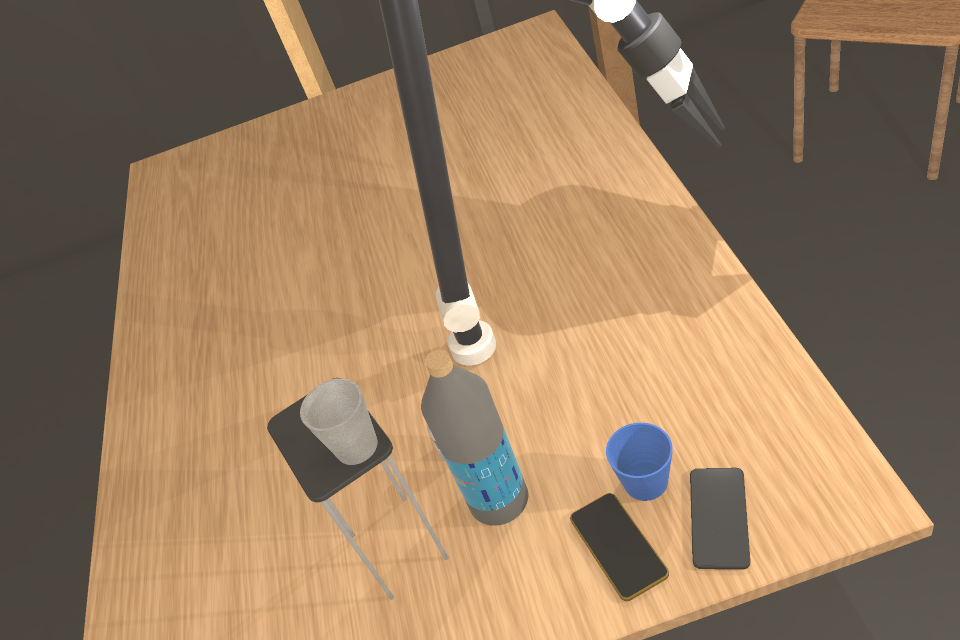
> Camera-to-cup at column 641, row 459 range in centimetres?
about 120.6 cm
> please estimate depth for the bottle at column 473, row 441
Give it in centimetres.
about 106.6 cm
> If I'm looking through this camera, how far away is the phone at column 719, row 519 in centimetres?
about 112.0 cm
> Relative to the camera, is the spot at column 81, row 332 nearer than the spot at column 463, row 301?
no
> Is the spot at column 550, row 364 more distant from the camera than 76 cm?
yes
> Camera-to-spot at column 419, row 484 range in centimetres?
about 128.6 cm
> How far is it from the cup at column 641, row 459 over to the bottle at column 473, row 441 in centimetres?
about 27.6 cm
